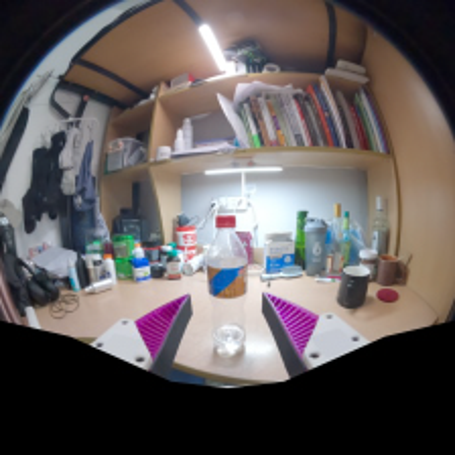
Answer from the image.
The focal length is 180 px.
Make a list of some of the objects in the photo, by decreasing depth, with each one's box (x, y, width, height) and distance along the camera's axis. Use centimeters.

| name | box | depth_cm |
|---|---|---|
| green bottle | [295, 211, 14, 59] | 71.9 |
| green bottle | [341, 211, 10, 55] | 62.0 |
| gray shaker bottle | [305, 217, 22, 59] | 61.1 |
| book | [250, 95, 20, 51] | 57.5 |
| book | [264, 95, 22, 51] | 56.9 |
| book | [258, 98, 20, 48] | 56.5 |
| book | [313, 85, 26, 61] | 49.6 |
| book | [319, 75, 28, 73] | 48.1 |
| book | [335, 89, 27, 59] | 45.8 |
| black mug | [337, 266, 33, 43] | 35.3 |
| clear plastic bottle | [207, 215, 41, 143] | 23.4 |

